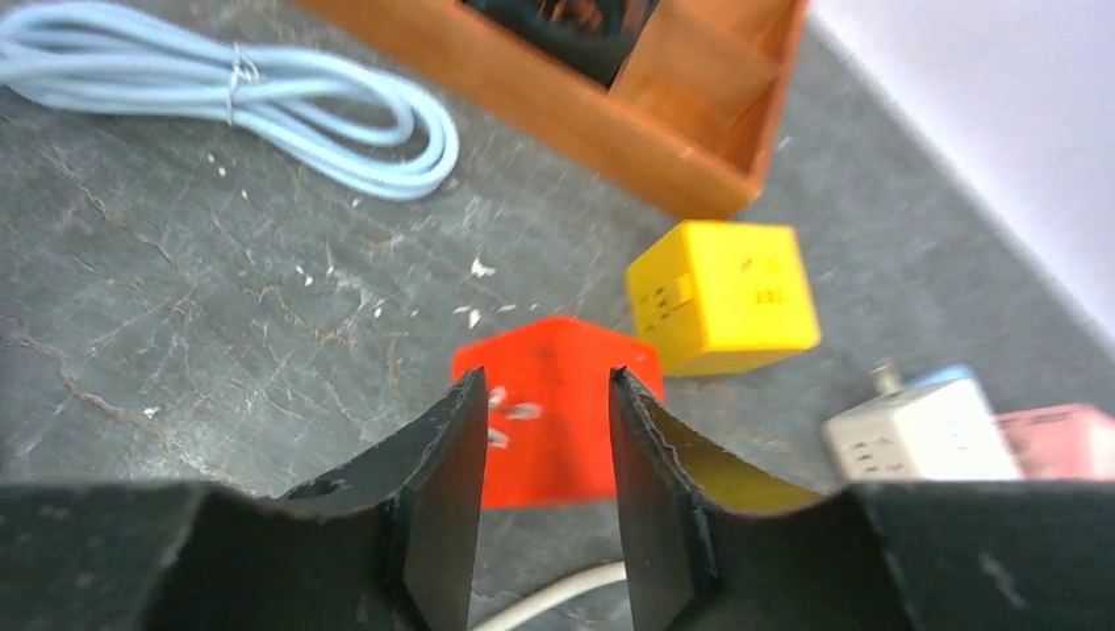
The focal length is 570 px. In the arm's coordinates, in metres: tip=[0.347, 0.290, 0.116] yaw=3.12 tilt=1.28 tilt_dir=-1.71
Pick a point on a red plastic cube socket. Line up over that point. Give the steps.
Red plastic cube socket: at (547, 362)
Where the gripper would land: (461, 440)
Gap right in the picture ≈ 0.015 m
Gap up in the picture ≈ 0.018 m
Picture right, in the arm's axes = (cos(yaw), sin(yaw)) = (cos(3.12), sin(3.12)) = (-1.000, 0.022)
Picture up, in the arm's axes = (-sin(yaw), cos(yaw)) = (-0.022, -1.000)
Move = gap right * picture right + gap up * picture up = 0.015 * (-1.000, 0.022) + 0.018 * (-0.022, -1.000) = (-0.015, -0.018) m
Goal = tip + move = (0.347, 0.290) + (-0.015, -0.018) = (0.332, 0.272) m
Distance to move = sqrt((-0.015)^2 + (-0.018)^2) = 0.023 m
Already lined up (within 0.02 m)? 0.023 >= 0.02, so no
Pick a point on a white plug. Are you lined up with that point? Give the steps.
White plug: at (919, 434)
Where the gripper would land: (461, 440)
Gap right in the picture ≈ 0.203 m
Gap up in the picture ≈ 0.006 m
Picture right, in the arm's axes = (cos(yaw), sin(yaw)) = (cos(3.12), sin(3.12)) = (-1.000, 0.022)
Picture up, in the arm's axes = (-sin(yaw), cos(yaw)) = (-0.022, -1.000)
Move = gap right * picture right + gap up * picture up = 0.203 * (-1.000, 0.022) + 0.006 * (-0.022, -1.000) = (-0.203, -0.002) m
Goal = tip + move = (0.347, 0.290) + (-0.203, -0.002) = (0.144, 0.288) m
Distance to move = sqrt((-0.203)^2 + (-0.002)^2) = 0.203 m
Lined up (within 0.02 m)? 0.203 >= 0.02, so no
